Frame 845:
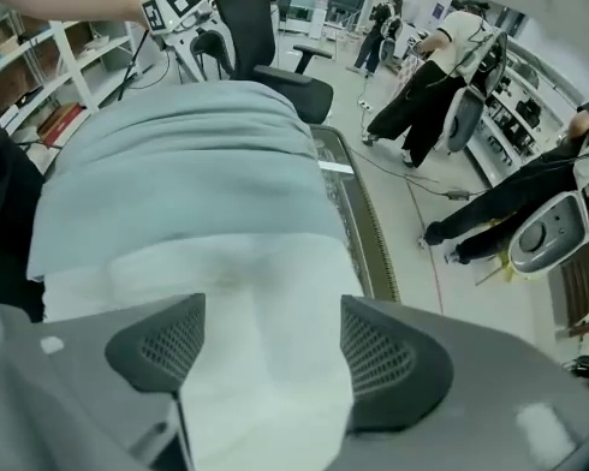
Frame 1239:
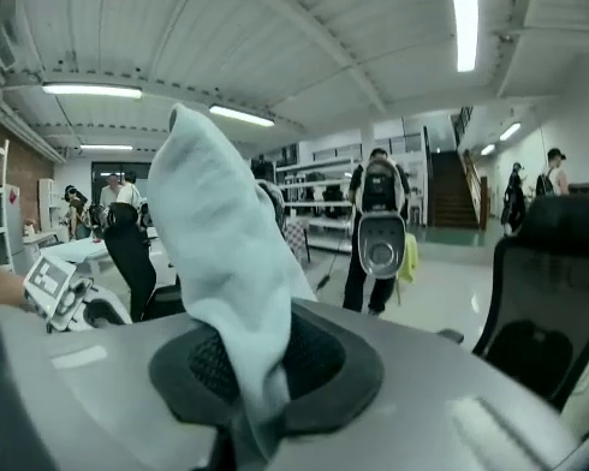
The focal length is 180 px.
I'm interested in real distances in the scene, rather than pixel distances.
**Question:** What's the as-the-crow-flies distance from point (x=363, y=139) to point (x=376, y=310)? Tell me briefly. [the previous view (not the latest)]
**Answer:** Estimated: 187.7 centimetres.

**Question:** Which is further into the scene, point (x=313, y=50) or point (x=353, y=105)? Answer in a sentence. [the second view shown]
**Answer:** The more distant is point (x=353, y=105).

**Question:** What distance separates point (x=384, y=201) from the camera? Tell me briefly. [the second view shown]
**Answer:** Roughly 133.0 centimetres.

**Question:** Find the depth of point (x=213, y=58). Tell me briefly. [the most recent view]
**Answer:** About 138.6 centimetres.

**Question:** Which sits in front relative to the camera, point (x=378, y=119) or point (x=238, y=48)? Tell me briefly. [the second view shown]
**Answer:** Closer: point (x=238, y=48)

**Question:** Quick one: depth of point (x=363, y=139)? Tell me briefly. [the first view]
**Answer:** Around 156.5 centimetres.

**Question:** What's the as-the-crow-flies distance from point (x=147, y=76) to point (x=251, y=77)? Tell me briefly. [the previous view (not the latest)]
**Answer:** Roughly 226.6 centimetres.

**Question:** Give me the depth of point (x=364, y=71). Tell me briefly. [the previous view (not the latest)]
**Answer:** 256.6 centimetres, roughly.

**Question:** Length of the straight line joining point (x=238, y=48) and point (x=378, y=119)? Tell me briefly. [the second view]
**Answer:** Around 277.1 centimetres, point to point.

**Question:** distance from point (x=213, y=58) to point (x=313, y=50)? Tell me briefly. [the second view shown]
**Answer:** About 120.5 centimetres.

